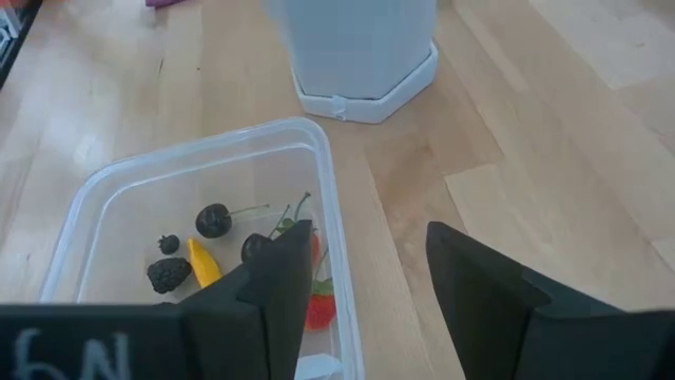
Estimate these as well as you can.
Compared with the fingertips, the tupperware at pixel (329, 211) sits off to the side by 0.6 inches left.
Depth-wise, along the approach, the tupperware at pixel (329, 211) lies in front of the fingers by 2.1 inches.
